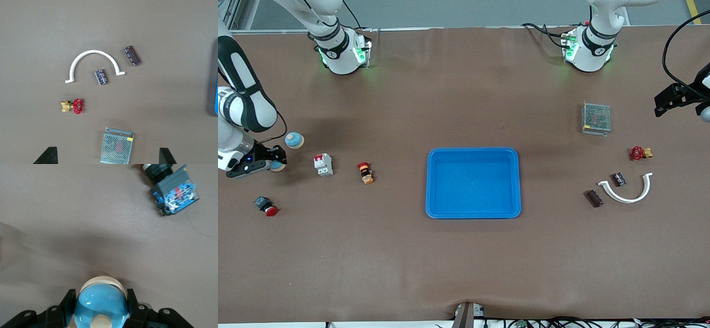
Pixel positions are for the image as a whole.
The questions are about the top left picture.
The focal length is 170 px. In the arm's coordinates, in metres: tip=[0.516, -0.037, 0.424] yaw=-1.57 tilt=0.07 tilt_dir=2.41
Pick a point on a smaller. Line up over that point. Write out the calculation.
Smaller: pixel (102, 77)
Where the gripper would land: (122, 92)
Offset right in the image ≈ -0.062 m
Offset up in the image ≈ 0.052 m
Image right, in the arm's axes = (cos(yaw), sin(yaw)) = (cos(-1.57), sin(-1.57)) = (0.001, -1.000)
Image up, in the arm's axes = (-sin(yaw), cos(yaw)) = (1.000, 0.001)
Move = offset right × image right + offset up × image up = -0.062 × (0.001, -1.000) + 0.052 × (1.000, 0.001) = (0.052, 0.062) m
New position = tip + move = (0.516, -0.037) + (0.052, 0.062) = (0.568, 0.025) m
Length of the move = √(0.052² + 0.062²) = 0.081 m
Lined up before the move (within 0.02 m)? 0.081 ≥ 0.02, so no
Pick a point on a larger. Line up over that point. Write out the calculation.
Larger: pixel (132, 55)
Where the gripper would land: (122, 92)
Offset right in the image ≈ 0.035 m
Offset up in the image ≈ 0.119 m
Image right, in the arm's axes = (cos(yaw), sin(yaw)) = (cos(-1.57), sin(-1.57)) = (0.001, -1.000)
Image up, in the arm's axes = (-sin(yaw), cos(yaw)) = (1.000, 0.001)
Move = offset right × image right + offset up × image up = 0.035 × (0.001, -1.000) + 0.119 × (1.000, 0.001) = (0.119, -0.035) m
New position = tip + move = (0.516, -0.037) + (0.119, -0.035) = (0.635, -0.072) m
Length of the move = √(0.119² + (-0.035)²) = 0.124 m
Lined up before the move (within 0.02 m)? 0.124 ≥ 0.02, so no
